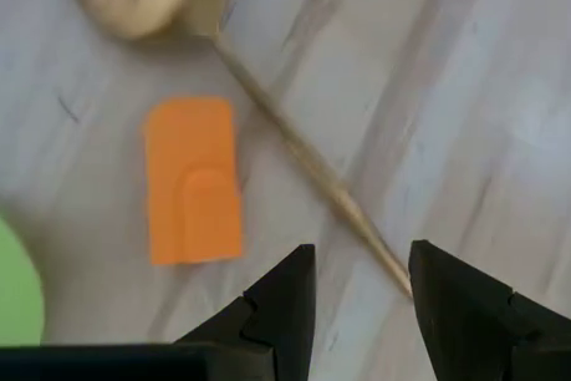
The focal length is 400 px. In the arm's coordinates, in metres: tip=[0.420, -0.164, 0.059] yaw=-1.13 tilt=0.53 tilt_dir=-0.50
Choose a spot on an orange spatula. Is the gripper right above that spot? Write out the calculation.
Orange spatula: pixel (190, 181)
Going straight down, the gripper lands at: (284, 226)
Offset right in the image ≈ -0.036 m
Offset up in the image ≈ 0.019 m
Image right, in the arm's axes = (cos(yaw), sin(yaw)) = (cos(-1.13), sin(-1.13)) = (0.427, -0.904)
Image up, in the arm's axes = (-sin(yaw), cos(yaw)) = (0.904, 0.427)
Move = offset right × image right + offset up × image up = -0.036 × (0.427, -0.904) + 0.019 × (0.904, 0.427) = (0.002, 0.041) m
New position = tip + move = (0.420, -0.164) + (0.002, 0.041) = (0.422, -0.123) m
Distance to move = √(0.002² + 0.041²) = 0.041 m
Lined up (within 0.02 m)? 0.041 ≥ 0.02, so no
